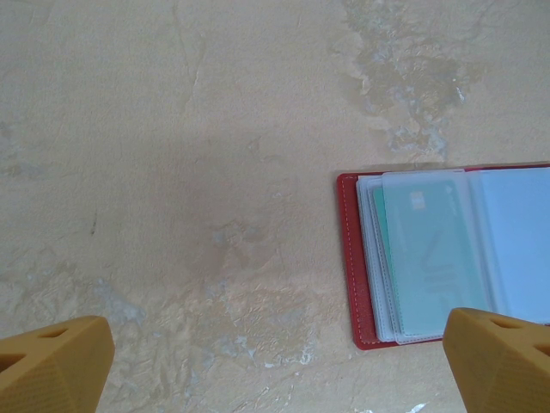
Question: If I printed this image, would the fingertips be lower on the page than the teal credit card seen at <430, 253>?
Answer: Yes.

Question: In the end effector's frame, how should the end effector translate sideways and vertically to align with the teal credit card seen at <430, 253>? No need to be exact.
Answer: Move the gripper 9 cm to the right and 4 cm down.

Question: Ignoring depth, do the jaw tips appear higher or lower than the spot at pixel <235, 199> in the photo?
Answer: The jaw tips are lower in the photo.

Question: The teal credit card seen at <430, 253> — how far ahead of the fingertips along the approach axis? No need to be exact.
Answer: Around 10 cm to go.

